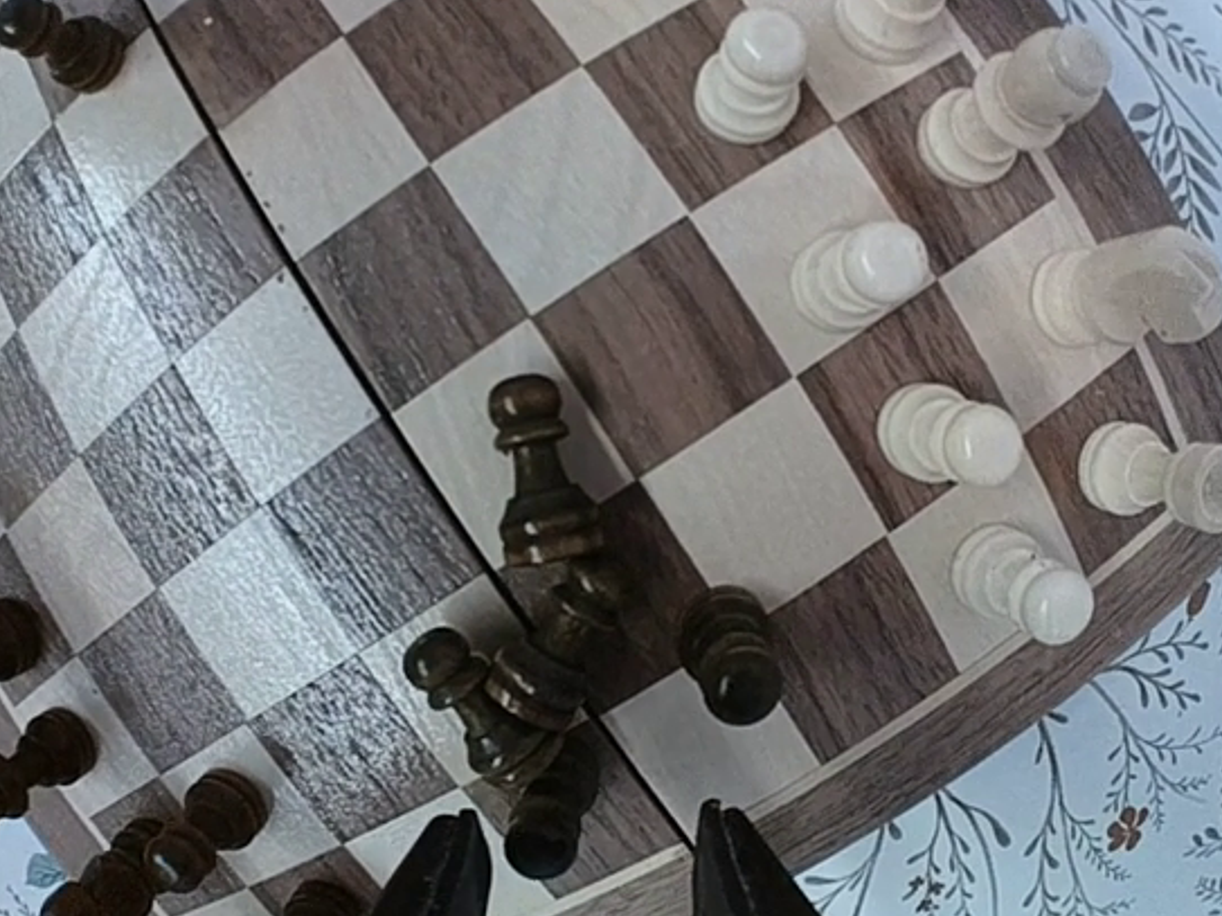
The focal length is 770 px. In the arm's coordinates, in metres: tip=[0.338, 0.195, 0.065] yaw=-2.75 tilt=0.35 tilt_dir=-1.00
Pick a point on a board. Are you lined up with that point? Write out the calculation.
Board: at (208, 304)
Where the gripper would land: (592, 774)
Gap right in the image ≈ -0.066 m
Gap up in the image ≈ 0.076 m
Image right, in the arm's axes = (cos(yaw), sin(yaw)) = (cos(-2.75), sin(-2.75)) = (-0.924, -0.382)
Image up, in the arm's axes = (-sin(yaw), cos(yaw)) = (0.382, -0.924)
Move = gap right × image right + gap up × image up = -0.066 × (-0.924, -0.382) + 0.076 × (0.382, -0.924) = (0.090, -0.045) m
Goal = tip + move = (0.338, 0.195) + (0.090, -0.045) = (0.428, 0.150) m
Length of the move = √(0.090² + (-0.045)²) = 0.101 m
Lined up (within 0.02 m)? 0.101 ≥ 0.02, so no
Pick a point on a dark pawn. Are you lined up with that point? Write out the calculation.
Dark pawn: at (55, 755)
Where the gripper would land: (592, 774)
Gap right in the image ≈ -0.110 m
Gap up in the image ≈ -0.011 m, after correcting for the viewing angle (in raw pixels, the point is above the landing spot)
Image right, in the arm's axes = (cos(yaw), sin(yaw)) = (cos(-2.75), sin(-2.75)) = (-0.924, -0.382)
Image up, in the arm's axes = (-sin(yaw), cos(yaw)) = (0.382, -0.924)
Move = gap right × image right + gap up × image up = -0.110 × (-0.924, -0.382) + (-0.011) × (0.382, -0.924) = (0.097, 0.052) m
Goal = tip + move = (0.338, 0.195) + (0.097, 0.052) = (0.435, 0.247) m
Length of the move = √(0.097² + 0.052²) = 0.110 m
Lined up (within 0.02 m)? 0.110 ≥ 0.02, so no
